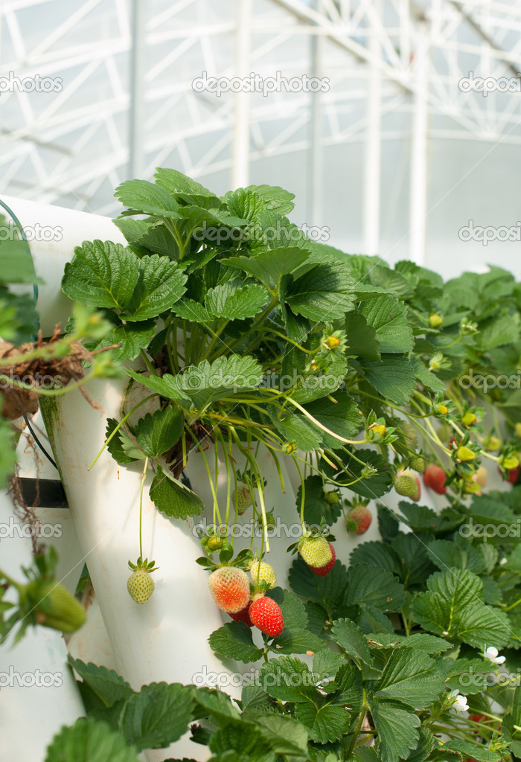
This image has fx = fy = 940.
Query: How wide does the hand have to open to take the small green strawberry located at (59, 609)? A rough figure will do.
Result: I'd estimate 2 centimeters.
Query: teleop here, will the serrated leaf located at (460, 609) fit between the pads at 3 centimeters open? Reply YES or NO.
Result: NO
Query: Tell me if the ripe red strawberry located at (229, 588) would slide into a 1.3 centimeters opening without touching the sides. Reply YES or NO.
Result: NO
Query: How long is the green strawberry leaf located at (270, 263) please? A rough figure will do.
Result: 6 centimeters end to end.
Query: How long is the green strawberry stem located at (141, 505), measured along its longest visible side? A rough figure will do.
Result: My estimate is 8 centimeters.
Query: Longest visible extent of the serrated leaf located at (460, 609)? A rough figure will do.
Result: It's about 9 centimeters long.
